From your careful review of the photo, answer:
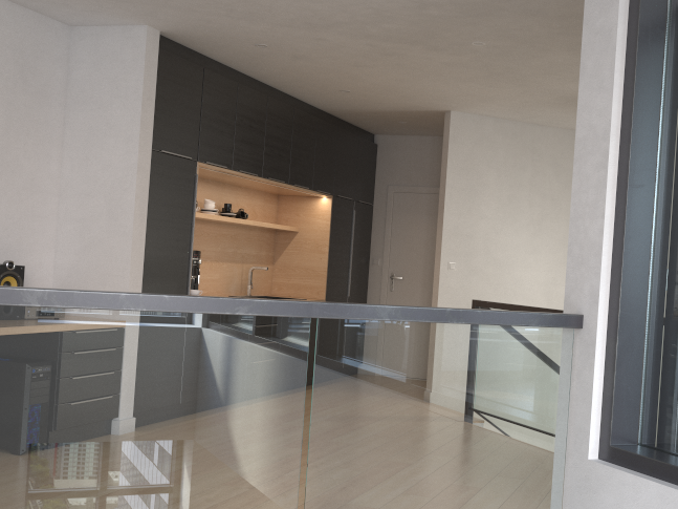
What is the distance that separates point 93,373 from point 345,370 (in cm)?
76

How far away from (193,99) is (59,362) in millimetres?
4478

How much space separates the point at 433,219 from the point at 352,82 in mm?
2963

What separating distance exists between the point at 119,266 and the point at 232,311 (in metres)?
3.68

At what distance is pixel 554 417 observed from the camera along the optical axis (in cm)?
325

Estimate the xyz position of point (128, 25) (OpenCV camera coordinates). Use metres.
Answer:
(-1.39, -1.52, 6.31)

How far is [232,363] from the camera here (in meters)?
2.79

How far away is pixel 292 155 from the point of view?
8.44 metres

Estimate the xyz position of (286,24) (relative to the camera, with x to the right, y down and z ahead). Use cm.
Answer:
(-33, -145, 591)

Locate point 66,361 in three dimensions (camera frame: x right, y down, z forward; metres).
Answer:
(-0.74, 0.29, 2.61)

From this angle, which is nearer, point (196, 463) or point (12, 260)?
point (196, 463)

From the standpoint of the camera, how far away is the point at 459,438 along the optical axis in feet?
10.2

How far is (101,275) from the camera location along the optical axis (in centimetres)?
632

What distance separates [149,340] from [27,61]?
3994 mm

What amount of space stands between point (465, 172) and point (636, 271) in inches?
216

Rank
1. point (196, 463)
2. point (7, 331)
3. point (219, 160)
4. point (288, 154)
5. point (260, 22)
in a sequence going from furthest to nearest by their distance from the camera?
point (288, 154) → point (219, 160) → point (260, 22) → point (196, 463) → point (7, 331)

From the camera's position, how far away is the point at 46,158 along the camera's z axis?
6.33m

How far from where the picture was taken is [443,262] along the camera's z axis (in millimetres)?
8539

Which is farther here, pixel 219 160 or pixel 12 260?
pixel 219 160

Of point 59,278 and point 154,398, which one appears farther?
point 59,278

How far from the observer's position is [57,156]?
643 cm

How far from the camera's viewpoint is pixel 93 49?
6402 mm

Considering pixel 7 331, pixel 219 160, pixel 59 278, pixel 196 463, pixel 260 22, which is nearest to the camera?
pixel 7 331
